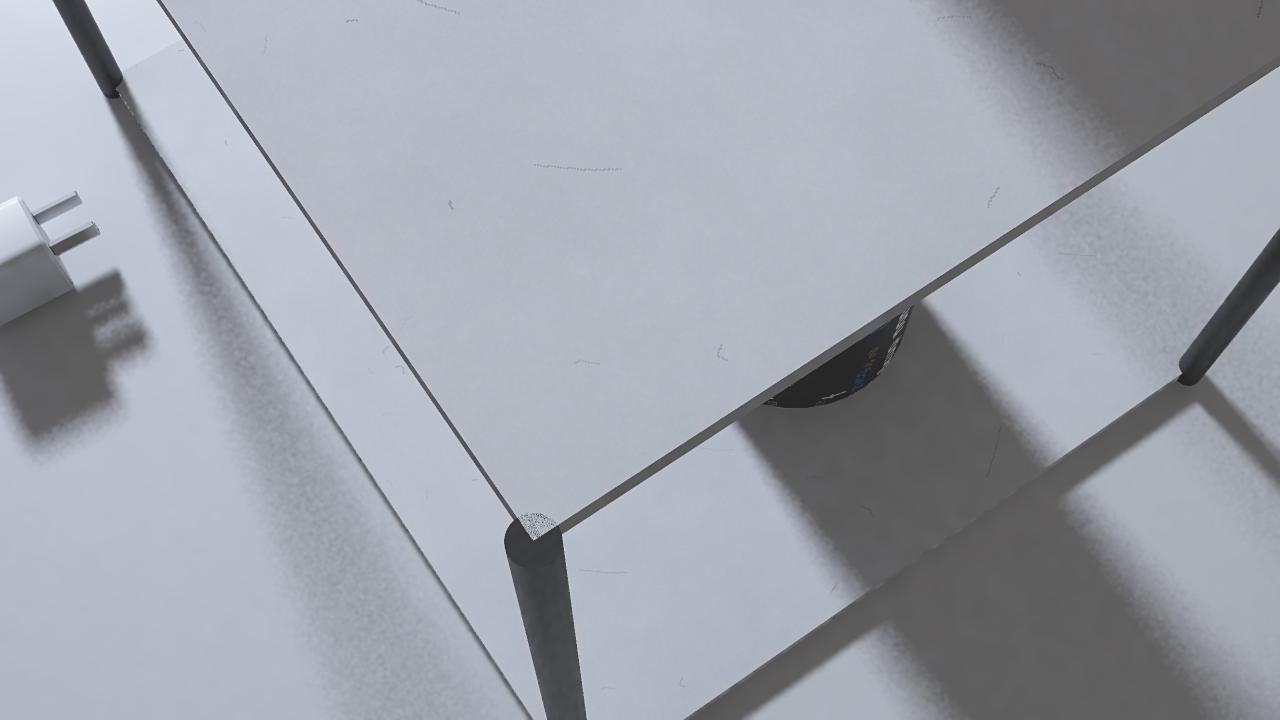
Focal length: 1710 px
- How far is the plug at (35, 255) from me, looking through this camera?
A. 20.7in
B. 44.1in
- A
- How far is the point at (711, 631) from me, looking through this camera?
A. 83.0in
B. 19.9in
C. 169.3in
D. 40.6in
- B
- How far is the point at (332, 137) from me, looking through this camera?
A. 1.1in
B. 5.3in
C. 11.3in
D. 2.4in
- C
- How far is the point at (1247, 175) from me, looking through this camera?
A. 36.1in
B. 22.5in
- B
